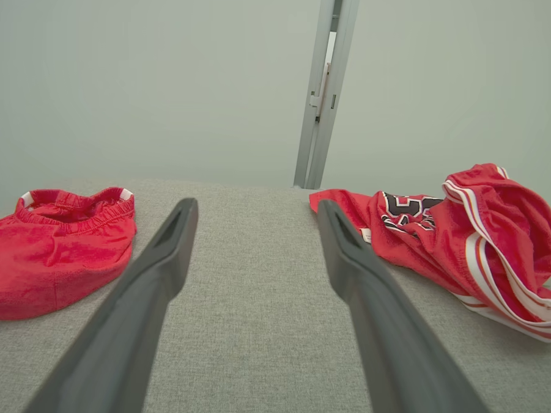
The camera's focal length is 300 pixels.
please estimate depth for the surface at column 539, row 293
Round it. 29 centimeters
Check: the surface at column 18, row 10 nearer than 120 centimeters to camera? yes
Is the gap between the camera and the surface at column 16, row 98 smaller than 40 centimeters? no
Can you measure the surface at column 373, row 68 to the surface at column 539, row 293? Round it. 62 centimeters
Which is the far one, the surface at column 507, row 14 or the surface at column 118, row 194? the surface at column 507, row 14
